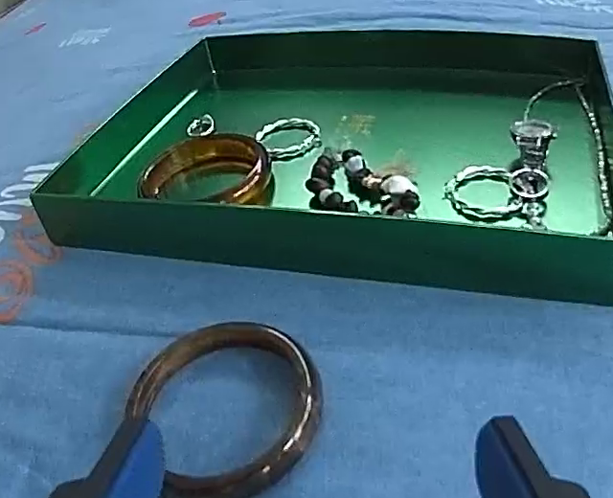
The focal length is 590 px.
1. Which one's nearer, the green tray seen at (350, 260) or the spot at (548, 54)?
The green tray seen at (350, 260).
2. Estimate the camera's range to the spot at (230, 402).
215 millimetres.
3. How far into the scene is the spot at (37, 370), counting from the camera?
247 millimetres.
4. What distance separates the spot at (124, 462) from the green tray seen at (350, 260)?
165 millimetres.
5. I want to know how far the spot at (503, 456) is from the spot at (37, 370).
219 millimetres.
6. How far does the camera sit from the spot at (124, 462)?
98 millimetres.
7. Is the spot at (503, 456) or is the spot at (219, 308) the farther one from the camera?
The spot at (219, 308).
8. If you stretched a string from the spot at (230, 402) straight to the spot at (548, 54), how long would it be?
313 millimetres.
